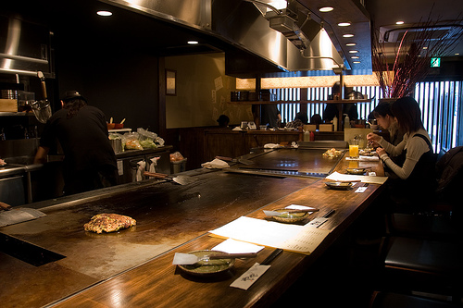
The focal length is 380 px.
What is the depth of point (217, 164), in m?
3.39
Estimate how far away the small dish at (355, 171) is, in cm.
310.5
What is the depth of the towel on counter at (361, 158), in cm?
408.2
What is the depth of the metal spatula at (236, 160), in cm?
371.5
